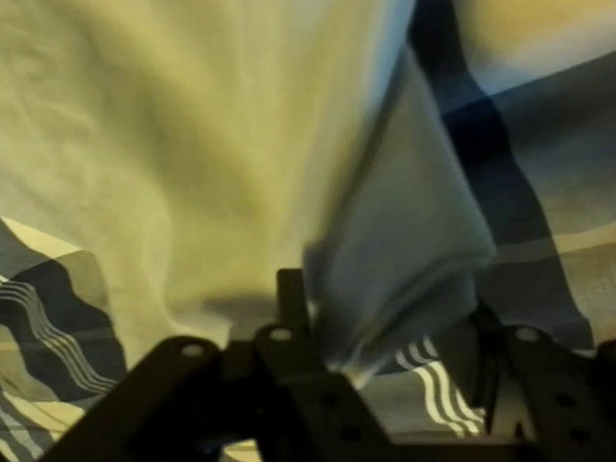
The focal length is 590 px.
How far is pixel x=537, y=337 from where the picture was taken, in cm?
Around 13.1cm.

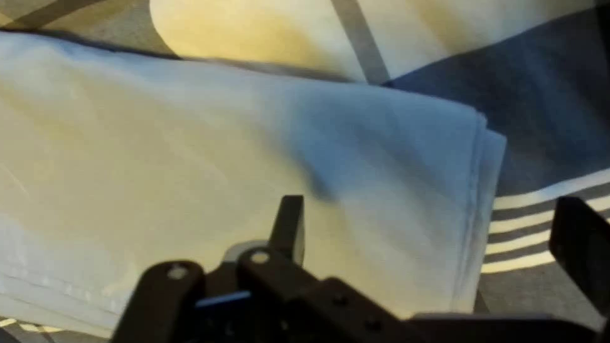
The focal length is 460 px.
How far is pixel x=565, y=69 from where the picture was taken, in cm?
Around 15.1cm.

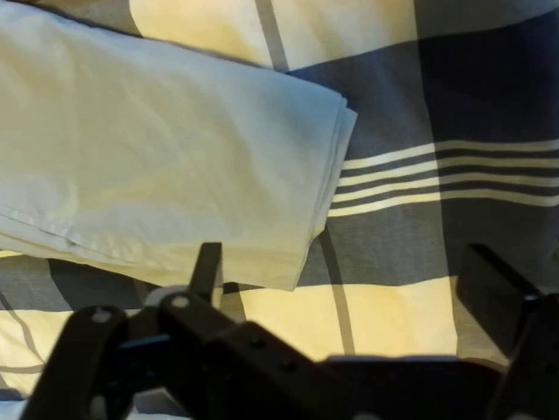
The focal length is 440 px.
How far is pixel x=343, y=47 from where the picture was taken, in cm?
Around 24.9cm.

